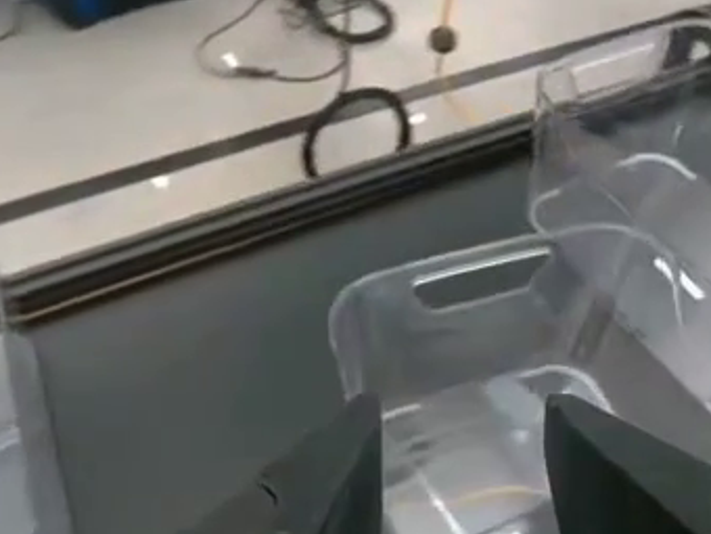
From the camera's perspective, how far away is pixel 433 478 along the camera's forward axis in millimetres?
351

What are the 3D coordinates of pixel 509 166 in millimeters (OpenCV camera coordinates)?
(118, -76, 515)

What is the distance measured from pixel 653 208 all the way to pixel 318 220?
0.800 feet

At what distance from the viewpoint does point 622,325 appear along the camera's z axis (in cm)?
41.5

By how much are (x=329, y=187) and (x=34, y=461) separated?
0.249m

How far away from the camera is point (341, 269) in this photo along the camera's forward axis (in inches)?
17.61

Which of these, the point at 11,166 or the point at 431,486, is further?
the point at 11,166

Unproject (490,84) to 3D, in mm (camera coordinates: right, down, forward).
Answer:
(418, -558, 2098)

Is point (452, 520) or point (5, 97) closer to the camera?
point (452, 520)

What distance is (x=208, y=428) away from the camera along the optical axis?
37.1 cm

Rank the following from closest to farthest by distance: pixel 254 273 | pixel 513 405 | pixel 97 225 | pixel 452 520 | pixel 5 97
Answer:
pixel 452 520, pixel 513 405, pixel 254 273, pixel 97 225, pixel 5 97

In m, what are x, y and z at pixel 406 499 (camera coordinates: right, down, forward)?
(0.027, 0.120, 0.343)

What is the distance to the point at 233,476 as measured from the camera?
0.353 m

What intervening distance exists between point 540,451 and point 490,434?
0.094 feet

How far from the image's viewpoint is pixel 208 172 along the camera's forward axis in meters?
1.797

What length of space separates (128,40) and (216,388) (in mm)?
2067

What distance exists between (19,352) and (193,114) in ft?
5.428

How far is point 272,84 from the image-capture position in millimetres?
2060

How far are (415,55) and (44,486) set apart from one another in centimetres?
202.7

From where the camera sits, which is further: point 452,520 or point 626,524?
point 452,520

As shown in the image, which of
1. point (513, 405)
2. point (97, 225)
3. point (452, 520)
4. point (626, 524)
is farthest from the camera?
point (97, 225)

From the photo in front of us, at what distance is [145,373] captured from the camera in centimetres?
39.5

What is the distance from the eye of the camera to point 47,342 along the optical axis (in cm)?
41.0
